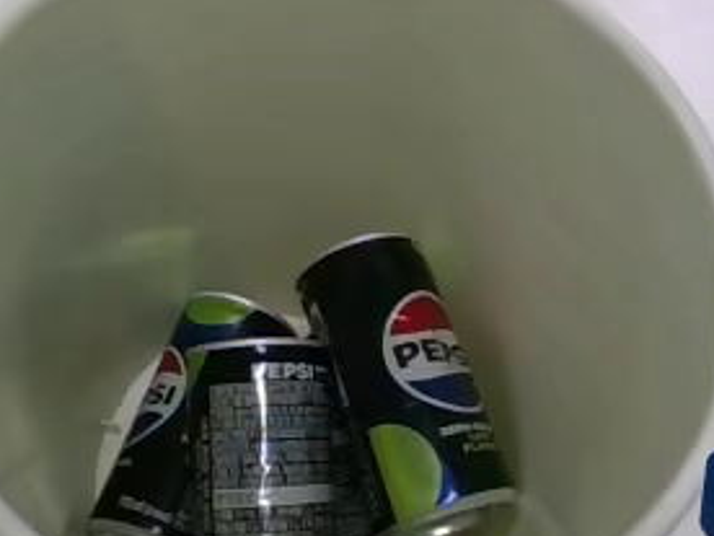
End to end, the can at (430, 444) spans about 4.3 inches.
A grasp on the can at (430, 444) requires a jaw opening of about 1.7 inches.
